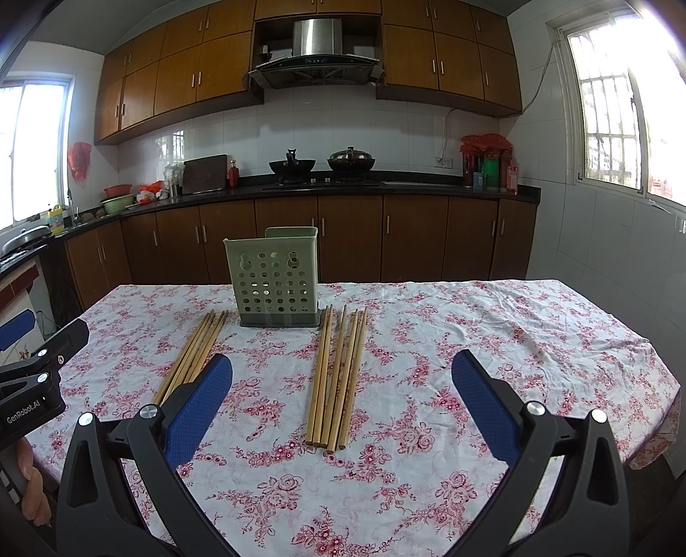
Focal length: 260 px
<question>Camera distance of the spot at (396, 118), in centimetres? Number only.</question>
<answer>176.8</answer>
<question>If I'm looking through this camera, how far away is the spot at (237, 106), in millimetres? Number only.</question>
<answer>1640</answer>
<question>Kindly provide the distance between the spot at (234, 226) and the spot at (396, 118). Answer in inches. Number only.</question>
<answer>57.1</answer>
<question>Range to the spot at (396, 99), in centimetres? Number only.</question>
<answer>168.2</answer>
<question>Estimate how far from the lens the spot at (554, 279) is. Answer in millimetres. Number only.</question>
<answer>1351</answer>
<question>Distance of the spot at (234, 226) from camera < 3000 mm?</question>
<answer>yep</answer>
